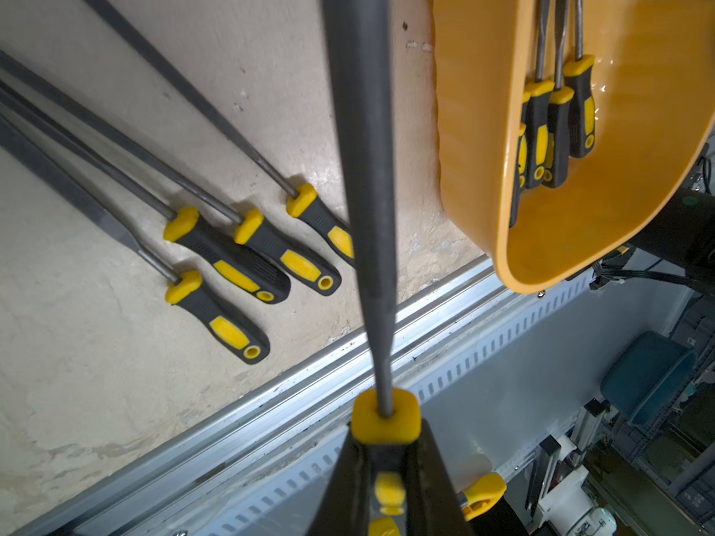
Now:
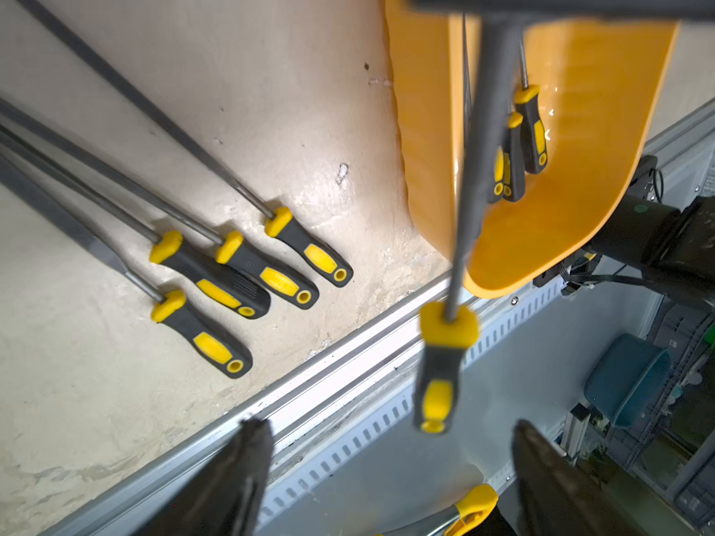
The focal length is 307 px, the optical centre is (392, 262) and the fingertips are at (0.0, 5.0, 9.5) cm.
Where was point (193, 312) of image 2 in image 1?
[209, 295]
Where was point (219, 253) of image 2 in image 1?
[238, 232]
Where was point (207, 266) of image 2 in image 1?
[224, 246]
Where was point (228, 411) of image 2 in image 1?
[244, 395]
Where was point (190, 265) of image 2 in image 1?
[206, 245]
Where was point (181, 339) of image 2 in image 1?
[197, 322]
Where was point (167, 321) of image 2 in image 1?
[182, 303]
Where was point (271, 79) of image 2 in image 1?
[298, 37]
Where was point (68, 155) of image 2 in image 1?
[73, 117]
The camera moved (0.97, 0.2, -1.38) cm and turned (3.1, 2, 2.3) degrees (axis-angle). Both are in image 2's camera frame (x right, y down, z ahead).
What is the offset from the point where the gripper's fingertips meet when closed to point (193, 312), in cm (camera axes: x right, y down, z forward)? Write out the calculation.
Same point in image 1: (209, 295)
Lens distortion: small
With the camera's turn undone = (209, 295) rotated by (-3.1, -2, -2.3) degrees = (194, 321)
Disparity in y = 321 - 312 = 9 px, too small to triangulate
Depth by eye ~ 15.0 cm
Right of the camera = (x - centre x) * depth / focal length = (193 - 392) * 15.0 / 307 = -9.7 cm
Down from the camera = (y - centre y) * depth / focal length = (312 - 262) * 15.0 / 307 = 2.4 cm
From the fingertips = (right, down, depth) - fingertips = (-9.7, 2.4, 15.0) - (0.0, 5.0, 9.5) = (-9.7, -2.6, 5.5) cm
Is that point where the fingertips would close? no
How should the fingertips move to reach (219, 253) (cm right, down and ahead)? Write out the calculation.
Same point in image 1: (238, 232)
Lens distortion: small
With the camera's turn undone = (238, 232) rotated by (-3.1, -2, -2.3) degrees = (224, 255)
Disparity in x = 224 - 219 = 5 px, too small to triangulate
Depth by eye ~ 14.4 cm
Right of the camera = (x - centre x) * depth / focal length = (219 - 392) * 14.4 / 307 = -8.1 cm
Down from the camera = (y - centre y) * depth / focal length = (253 - 262) * 14.4 / 307 = -0.4 cm
From the fingertips = (right, down, depth) - fingertips = (-8.1, -0.4, 14.4) - (0.0, 5.0, 9.5) = (-8.1, -5.4, 4.9) cm
Is that point where the fingertips would close? no
